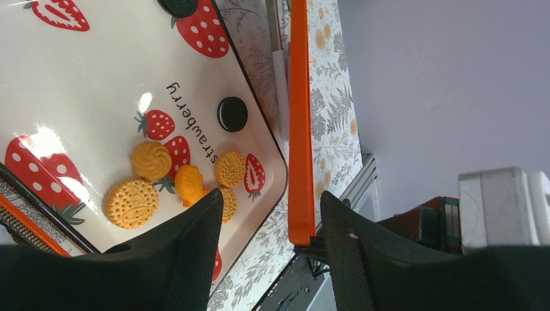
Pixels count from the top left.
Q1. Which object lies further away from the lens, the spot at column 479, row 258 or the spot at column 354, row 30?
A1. The spot at column 354, row 30.

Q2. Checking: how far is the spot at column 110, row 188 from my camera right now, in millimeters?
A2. 258 millimeters.

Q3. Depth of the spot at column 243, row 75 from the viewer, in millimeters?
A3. 390 millimeters.

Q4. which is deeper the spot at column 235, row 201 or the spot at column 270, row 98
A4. The spot at column 270, row 98.

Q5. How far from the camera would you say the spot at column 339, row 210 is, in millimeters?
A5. 113 millimeters.

